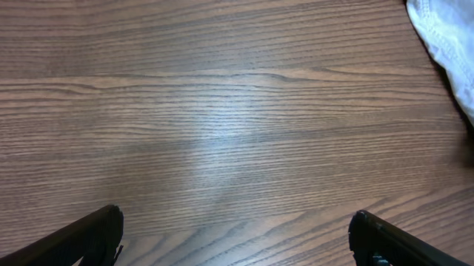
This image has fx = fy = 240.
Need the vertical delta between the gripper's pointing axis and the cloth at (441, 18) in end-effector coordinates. From the hand camera's perspective, the cloth at (441, 18) is offset from the gripper centerline by 0.071 m up.
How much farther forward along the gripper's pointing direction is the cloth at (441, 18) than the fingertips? Projected onto the approach axis, the distance from the fingertips to the cloth at (441, 18) comes to 0.297 m.
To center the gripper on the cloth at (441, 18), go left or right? From the hand's current position, the cloth at (441, 18) is to the right.
